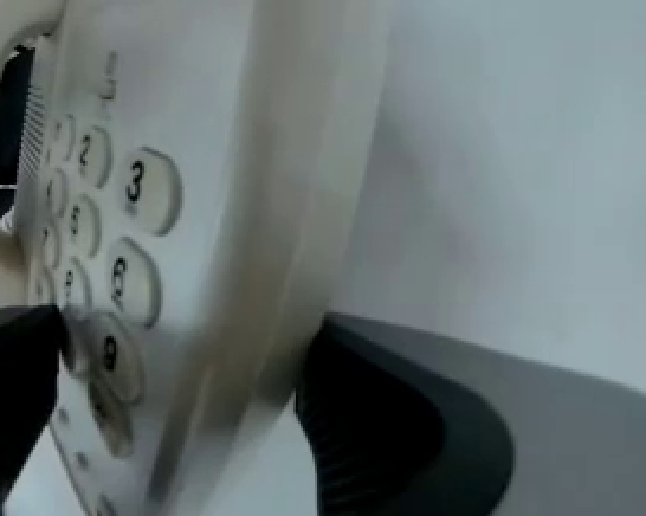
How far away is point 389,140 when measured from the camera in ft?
0.467

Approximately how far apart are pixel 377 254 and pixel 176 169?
107mm

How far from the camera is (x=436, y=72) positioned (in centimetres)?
13.1

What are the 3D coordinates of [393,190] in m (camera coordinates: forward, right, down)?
(0.144, 0.028, -0.025)

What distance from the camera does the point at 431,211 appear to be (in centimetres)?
13.9

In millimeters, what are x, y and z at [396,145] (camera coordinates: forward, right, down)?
(141, 30, -42)

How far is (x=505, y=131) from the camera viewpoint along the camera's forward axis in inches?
4.92

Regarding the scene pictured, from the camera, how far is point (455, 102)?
13.0cm

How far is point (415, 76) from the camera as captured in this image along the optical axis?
0.134 metres

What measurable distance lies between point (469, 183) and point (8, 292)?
0.172 m

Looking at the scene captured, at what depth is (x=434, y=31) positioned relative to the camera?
0.128 metres

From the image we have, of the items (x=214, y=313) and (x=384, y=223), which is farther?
(x=384, y=223)

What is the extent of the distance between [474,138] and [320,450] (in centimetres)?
10.8

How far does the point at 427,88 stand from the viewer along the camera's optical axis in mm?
133

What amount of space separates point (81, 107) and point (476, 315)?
0.144 meters

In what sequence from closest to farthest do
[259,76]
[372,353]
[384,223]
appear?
[259,76] < [372,353] < [384,223]

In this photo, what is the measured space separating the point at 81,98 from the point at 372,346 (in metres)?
0.090

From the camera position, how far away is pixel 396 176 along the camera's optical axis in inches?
5.63

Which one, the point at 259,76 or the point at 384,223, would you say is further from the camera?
the point at 384,223

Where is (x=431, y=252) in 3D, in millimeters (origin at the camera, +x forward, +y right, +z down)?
(142, 40, -1)

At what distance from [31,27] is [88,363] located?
111 mm

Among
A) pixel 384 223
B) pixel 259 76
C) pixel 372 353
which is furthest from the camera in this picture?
pixel 384 223
